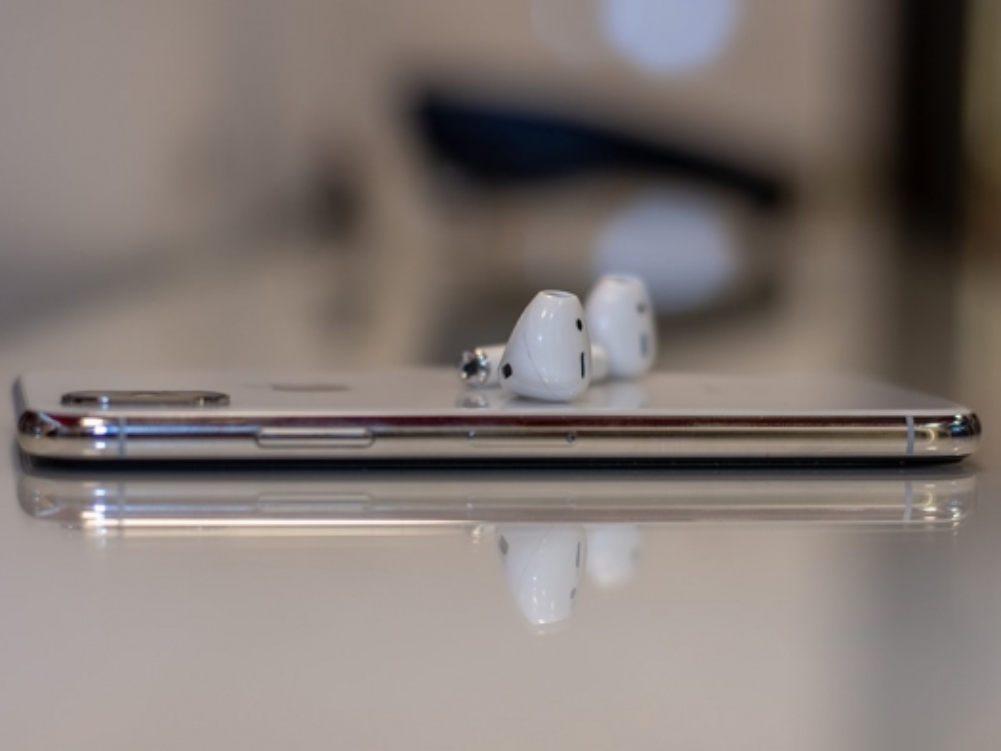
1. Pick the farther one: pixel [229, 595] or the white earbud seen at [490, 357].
The white earbud seen at [490, 357]
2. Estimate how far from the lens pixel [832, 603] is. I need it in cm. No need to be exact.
Approximately 23 centimetres
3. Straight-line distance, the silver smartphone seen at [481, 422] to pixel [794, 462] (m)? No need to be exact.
Approximately 0.05 metres
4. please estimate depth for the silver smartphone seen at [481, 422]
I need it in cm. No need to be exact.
Approximately 28 centimetres
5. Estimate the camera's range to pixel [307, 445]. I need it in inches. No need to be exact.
Approximately 11 inches
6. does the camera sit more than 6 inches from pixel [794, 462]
Yes
